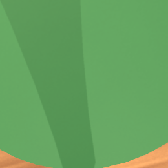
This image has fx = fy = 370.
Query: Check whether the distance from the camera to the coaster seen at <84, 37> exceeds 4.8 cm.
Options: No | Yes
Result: Yes
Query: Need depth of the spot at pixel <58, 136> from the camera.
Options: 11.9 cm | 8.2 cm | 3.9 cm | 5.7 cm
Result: 11.9 cm
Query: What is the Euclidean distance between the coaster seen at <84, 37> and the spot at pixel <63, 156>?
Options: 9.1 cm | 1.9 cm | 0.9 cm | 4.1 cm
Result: 4.1 cm
